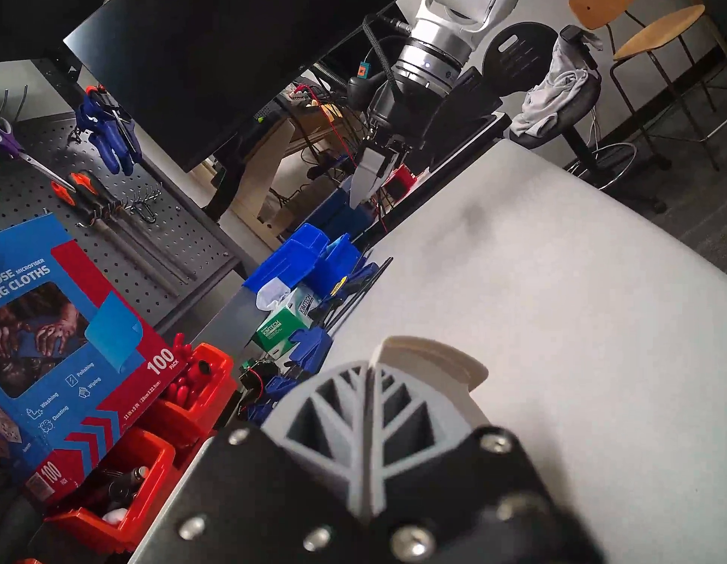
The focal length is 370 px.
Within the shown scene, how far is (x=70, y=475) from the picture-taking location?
0.854 ft

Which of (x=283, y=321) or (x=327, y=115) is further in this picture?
(x=327, y=115)

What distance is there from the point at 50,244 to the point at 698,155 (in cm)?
234.0

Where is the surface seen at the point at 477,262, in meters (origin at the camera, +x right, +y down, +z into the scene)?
(0.133, -0.022, 0.421)

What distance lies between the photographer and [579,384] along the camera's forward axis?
206 millimetres

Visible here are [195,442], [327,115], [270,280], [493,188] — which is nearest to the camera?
[195,442]

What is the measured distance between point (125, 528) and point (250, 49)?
750 millimetres

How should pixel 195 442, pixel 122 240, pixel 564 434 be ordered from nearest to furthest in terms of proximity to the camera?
pixel 564 434 → pixel 195 442 → pixel 122 240

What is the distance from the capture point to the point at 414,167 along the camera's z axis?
1.070 m

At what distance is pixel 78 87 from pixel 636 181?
2353 mm

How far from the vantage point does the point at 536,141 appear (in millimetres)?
1570

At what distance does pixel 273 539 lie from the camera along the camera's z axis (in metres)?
0.056

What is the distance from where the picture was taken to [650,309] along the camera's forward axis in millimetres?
202

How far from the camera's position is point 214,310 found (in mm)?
806

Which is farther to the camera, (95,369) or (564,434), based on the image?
(95,369)

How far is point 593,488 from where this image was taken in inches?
6.11

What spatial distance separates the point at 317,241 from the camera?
2.544 ft

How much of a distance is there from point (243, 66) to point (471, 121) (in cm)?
63.3

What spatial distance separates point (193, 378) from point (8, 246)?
0.240m

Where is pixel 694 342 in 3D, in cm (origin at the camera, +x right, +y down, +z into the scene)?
(17.1, 3.3, 16.4)

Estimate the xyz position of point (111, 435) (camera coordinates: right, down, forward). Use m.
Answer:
(-0.231, 0.143, 0.308)

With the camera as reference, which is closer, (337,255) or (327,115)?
(337,255)

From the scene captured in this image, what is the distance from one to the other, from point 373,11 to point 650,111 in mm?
2375
